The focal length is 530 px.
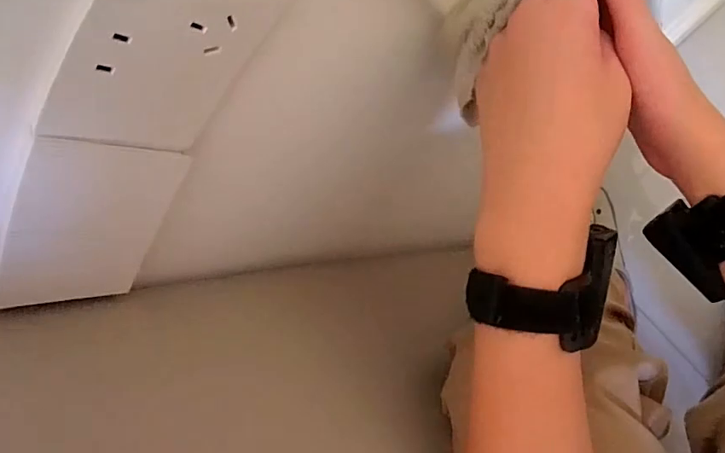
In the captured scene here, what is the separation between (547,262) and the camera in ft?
0.742

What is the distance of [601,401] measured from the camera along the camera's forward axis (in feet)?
0.943

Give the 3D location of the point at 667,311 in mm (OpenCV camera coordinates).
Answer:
(490, 134, 738)

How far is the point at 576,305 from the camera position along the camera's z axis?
8.98 inches

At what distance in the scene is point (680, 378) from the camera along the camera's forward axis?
0.764 m

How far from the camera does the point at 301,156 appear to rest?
291 mm

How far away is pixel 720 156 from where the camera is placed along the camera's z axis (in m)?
0.223

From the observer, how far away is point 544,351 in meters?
0.232

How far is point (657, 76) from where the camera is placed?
235 millimetres

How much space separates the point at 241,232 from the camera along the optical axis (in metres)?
0.291
